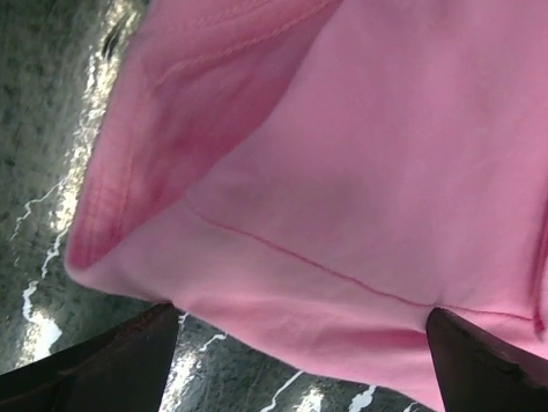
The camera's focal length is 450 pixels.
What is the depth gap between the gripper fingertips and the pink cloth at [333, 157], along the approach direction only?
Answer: 20 millimetres
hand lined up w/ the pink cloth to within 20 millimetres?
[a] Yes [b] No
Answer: [b]
